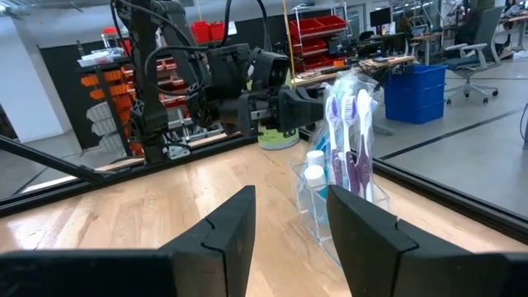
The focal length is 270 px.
Seen from the wrist camera, the blue-bristled toothbrush at x=332, y=118 is offset from the fingertips by 0.06 m to the right.
The gripper's remaining advance to be level with the blue-bristled toothbrush at x=332, y=118 is 0.19 m.
